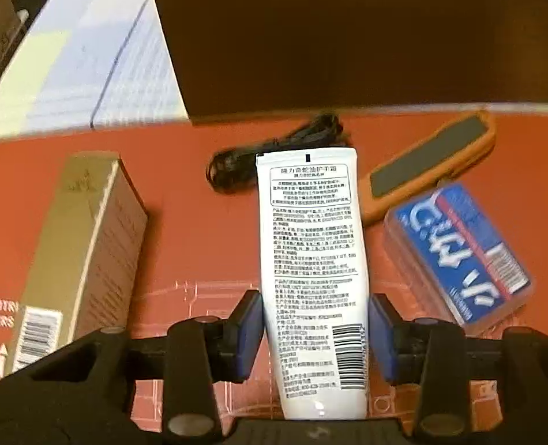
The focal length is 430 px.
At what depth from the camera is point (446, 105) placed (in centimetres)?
30.4

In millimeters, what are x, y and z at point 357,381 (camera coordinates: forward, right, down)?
(138, 28, 55)

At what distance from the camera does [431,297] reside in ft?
0.701

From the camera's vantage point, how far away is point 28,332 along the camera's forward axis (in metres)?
0.175

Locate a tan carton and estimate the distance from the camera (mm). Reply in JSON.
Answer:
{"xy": [81, 247], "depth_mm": 198}

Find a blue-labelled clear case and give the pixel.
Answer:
(461, 259)

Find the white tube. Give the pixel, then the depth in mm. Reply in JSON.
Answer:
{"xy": [311, 270], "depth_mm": 157}

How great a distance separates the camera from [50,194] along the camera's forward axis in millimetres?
290

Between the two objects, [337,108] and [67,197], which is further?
[337,108]

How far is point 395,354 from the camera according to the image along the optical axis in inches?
3.94

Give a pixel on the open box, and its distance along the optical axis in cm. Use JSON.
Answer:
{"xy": [386, 45], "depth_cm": 25.4}

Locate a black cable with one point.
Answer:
(234,169)

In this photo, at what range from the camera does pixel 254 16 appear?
0.232 m

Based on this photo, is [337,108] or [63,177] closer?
[63,177]

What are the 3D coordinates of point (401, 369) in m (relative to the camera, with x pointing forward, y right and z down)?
(0.098, 0.031, 0.037)

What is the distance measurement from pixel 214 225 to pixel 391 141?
0.137 m

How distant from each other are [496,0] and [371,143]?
0.434 ft

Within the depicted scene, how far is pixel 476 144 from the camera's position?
0.875 ft

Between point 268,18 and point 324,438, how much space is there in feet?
0.762

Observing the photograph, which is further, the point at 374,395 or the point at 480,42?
the point at 480,42

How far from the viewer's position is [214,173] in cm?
26.9

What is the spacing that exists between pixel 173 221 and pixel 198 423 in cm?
21.5
